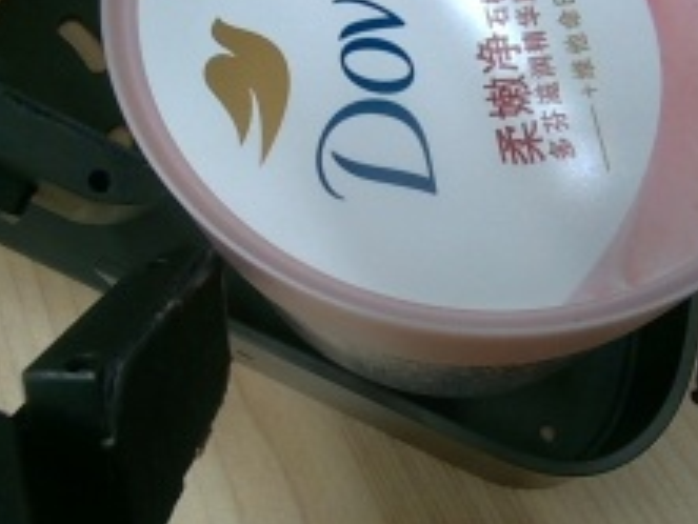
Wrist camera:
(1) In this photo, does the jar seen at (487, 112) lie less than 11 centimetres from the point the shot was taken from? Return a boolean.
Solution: true
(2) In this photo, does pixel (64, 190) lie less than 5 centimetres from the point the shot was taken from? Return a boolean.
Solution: false
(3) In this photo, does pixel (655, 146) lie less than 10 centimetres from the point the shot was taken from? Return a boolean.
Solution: true
